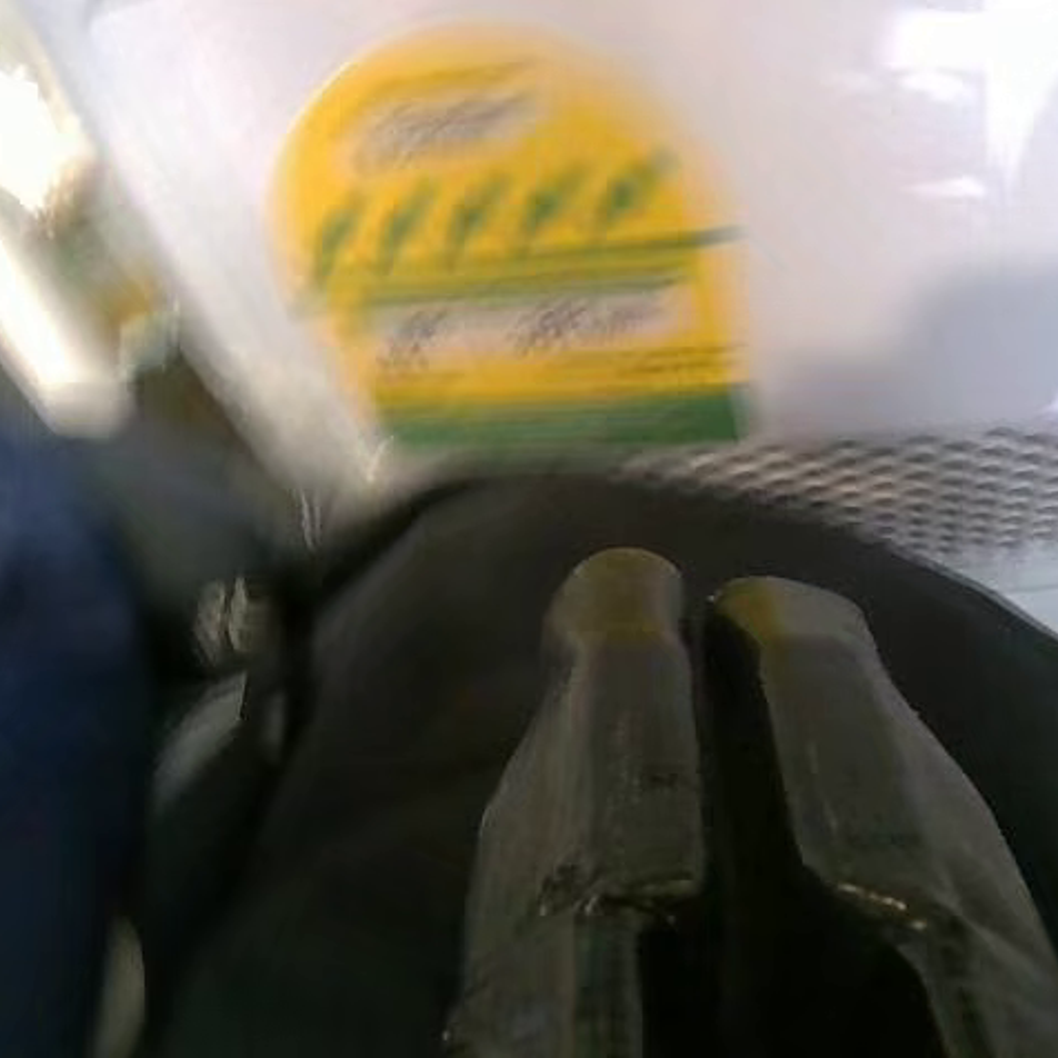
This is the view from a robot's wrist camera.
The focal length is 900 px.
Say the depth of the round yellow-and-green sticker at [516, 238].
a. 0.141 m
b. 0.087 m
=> a.
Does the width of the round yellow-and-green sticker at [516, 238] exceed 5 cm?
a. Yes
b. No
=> a.
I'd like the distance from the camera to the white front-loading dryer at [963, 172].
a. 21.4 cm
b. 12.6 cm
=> b.
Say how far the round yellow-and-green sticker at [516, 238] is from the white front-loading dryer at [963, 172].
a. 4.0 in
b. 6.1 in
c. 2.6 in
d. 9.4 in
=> c.
